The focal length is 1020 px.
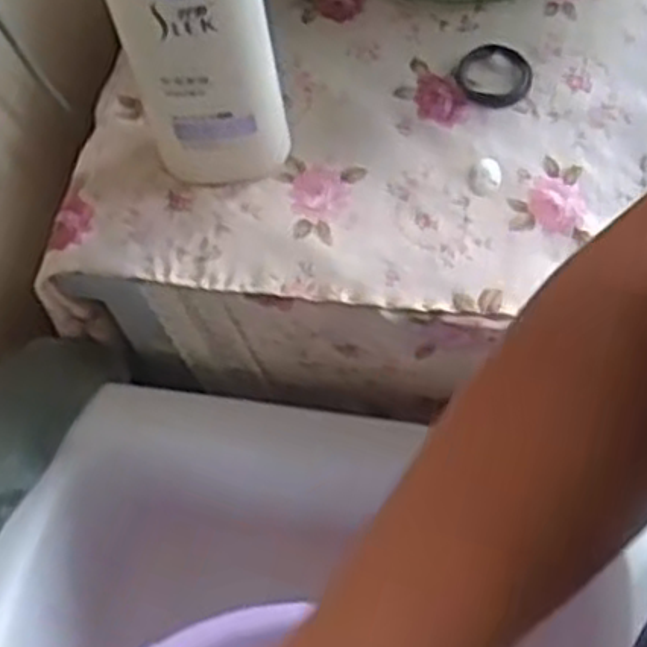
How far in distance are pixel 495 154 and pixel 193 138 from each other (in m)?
0.206

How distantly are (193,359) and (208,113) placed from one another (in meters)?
0.198

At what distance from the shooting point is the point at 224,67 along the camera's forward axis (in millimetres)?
612

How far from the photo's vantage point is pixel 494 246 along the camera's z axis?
66.4 centimetres

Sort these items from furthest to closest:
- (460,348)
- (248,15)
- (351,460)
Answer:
1. (351,460)
2. (460,348)
3. (248,15)

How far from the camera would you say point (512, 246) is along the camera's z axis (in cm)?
66.2

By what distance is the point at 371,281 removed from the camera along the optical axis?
0.656 metres

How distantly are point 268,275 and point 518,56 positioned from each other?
25.2 cm

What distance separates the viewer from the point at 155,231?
69.6 cm

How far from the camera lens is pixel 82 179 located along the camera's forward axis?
73.1 cm

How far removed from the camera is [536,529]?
1.028 feet

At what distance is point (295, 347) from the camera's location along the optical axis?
0.704 metres

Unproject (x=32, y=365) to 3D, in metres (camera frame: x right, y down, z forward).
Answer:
(-0.204, 0.026, 0.773)

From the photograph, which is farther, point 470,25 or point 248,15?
point 470,25

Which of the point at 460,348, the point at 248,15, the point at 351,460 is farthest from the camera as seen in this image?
the point at 351,460

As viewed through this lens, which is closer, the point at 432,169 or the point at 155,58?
the point at 155,58

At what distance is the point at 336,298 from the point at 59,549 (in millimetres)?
272

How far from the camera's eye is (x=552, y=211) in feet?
2.203

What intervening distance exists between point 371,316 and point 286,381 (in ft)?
0.429

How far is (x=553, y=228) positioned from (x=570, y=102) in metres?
0.109

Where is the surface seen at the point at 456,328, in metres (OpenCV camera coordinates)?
(0.085, 0.003, 0.646)

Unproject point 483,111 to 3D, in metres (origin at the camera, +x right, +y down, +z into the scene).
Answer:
(0.115, -0.153, 0.717)

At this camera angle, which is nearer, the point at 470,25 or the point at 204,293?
the point at 204,293
